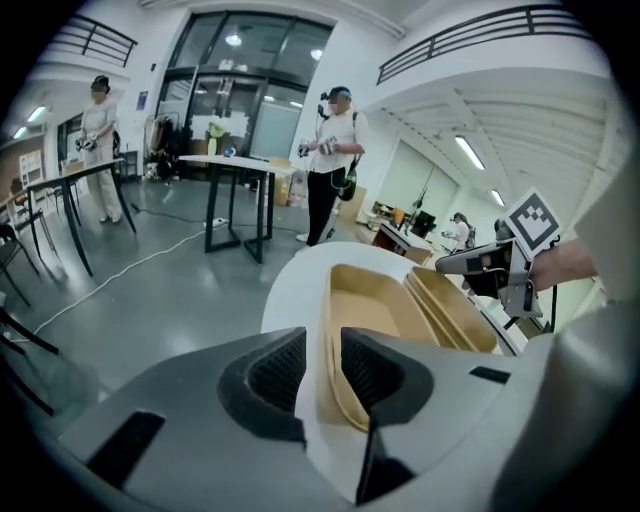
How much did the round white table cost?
Can't tell from the photo

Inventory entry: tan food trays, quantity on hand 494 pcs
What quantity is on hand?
494 pcs

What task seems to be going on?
Handling tan trays with hand-held grippers

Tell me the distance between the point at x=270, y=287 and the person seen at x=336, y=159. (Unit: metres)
The distance is about 1.10 m.

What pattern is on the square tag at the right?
A black-and-white blocky marker pattern

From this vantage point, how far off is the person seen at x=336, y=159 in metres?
Maybe 1.08 m.

